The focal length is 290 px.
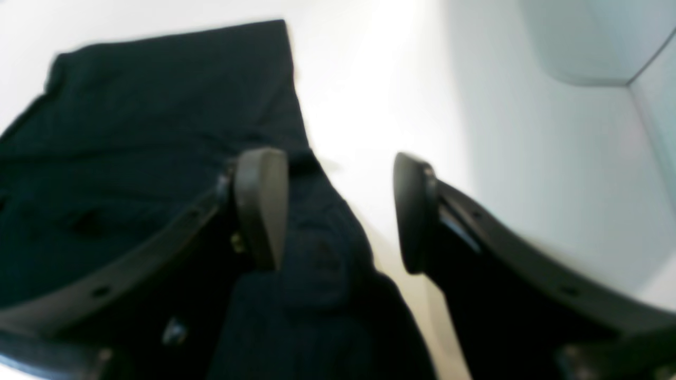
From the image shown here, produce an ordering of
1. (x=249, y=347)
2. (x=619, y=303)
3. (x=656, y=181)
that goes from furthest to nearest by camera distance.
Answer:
(x=656, y=181)
(x=249, y=347)
(x=619, y=303)

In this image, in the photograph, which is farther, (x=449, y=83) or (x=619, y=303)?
(x=449, y=83)

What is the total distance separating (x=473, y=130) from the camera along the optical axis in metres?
0.20

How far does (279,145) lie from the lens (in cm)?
19.9

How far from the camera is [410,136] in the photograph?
0.20 m

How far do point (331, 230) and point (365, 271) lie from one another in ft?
0.11

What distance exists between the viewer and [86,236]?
0.527ft

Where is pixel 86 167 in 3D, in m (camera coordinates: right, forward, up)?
(-0.177, 0.201, 0.016)

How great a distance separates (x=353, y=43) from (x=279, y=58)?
0.199 ft

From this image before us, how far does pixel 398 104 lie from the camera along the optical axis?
0.686 feet

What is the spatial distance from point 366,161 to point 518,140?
104 mm

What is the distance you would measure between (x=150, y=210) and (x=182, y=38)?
6.33 inches

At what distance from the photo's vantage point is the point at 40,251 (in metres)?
0.16

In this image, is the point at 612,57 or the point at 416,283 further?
the point at 612,57

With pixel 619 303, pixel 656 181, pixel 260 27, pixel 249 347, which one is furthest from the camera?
pixel 260 27

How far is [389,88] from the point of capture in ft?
0.70

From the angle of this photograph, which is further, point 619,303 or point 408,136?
point 408,136

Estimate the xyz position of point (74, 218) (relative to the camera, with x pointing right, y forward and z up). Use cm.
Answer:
(-15.1, 16.3, -1.6)

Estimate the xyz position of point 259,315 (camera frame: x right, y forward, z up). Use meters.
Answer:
(-0.039, 0.143, -0.062)

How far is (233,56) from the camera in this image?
0.23 metres

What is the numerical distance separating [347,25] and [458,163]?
0.488 ft

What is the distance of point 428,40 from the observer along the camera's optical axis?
23.2cm

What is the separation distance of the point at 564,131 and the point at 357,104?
0.466 feet
